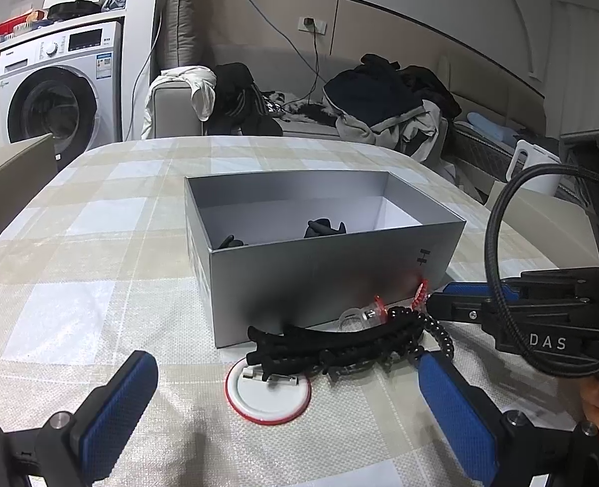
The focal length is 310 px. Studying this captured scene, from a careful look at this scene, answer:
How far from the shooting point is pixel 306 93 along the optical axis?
1.45 meters

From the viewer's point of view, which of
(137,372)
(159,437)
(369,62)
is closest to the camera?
(137,372)

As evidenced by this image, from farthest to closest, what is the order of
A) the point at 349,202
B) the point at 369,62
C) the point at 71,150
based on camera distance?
the point at 369,62, the point at 71,150, the point at 349,202

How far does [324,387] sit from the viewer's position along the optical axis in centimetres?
14.6

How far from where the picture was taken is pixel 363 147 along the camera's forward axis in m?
0.64

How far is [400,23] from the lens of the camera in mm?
1632

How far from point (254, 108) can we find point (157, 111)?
411 mm

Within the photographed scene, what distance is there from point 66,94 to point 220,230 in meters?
1.26

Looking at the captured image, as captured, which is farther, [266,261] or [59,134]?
[59,134]

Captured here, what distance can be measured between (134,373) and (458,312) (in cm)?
17.4

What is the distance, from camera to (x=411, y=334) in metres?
0.16

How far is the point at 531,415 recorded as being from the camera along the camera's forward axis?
131 millimetres

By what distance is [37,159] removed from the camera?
14.59 inches

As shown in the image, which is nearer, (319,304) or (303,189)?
(319,304)

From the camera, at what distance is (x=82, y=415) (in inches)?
2.24

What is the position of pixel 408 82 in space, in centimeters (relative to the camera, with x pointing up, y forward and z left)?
(79.2, 128.3, -53.0)

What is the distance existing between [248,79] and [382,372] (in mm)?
1372

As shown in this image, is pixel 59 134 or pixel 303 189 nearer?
pixel 303 189

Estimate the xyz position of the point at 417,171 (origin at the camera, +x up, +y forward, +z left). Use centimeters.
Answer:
(14.0, 54.7, -22.5)

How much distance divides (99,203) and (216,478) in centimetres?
30.2

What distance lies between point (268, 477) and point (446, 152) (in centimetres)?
221.2

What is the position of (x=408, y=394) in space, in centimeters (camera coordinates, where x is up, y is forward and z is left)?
(-8.2, 14.6, -6.1)

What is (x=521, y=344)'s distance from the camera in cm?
10.4
